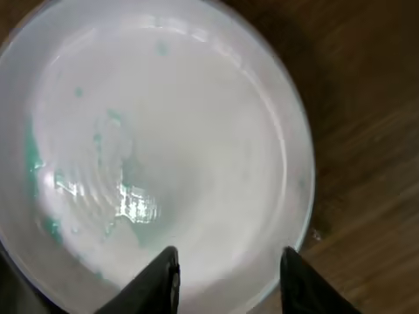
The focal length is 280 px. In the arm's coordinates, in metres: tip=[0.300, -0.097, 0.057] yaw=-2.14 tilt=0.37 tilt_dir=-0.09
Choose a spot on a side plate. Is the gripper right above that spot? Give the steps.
Side plate: at (144, 147)
Spot straight below the gripper: (249, 208)
Error right in the image ≈ -0.061 m
Error up in the image ≈ 0.032 m
Image right, in the arm's axes = (cos(yaw), sin(yaw)) = (cos(-2.14), sin(-2.14)) = (-0.539, -0.842)
Image up, in the arm's axes = (-sin(yaw), cos(yaw)) = (0.842, -0.539)
Move = error right × image right + error up × image up = -0.061 × (-0.539, -0.842) + 0.032 × (0.842, -0.539) = (0.060, 0.034) m
Target = tip + move = (0.300, -0.097) + (0.060, 0.034) = (0.360, -0.063) m
Distance to move = √(0.060² + 0.034²) = 0.069 m
Lined up (within 0.02 m)? 0.069 ≥ 0.02, so no
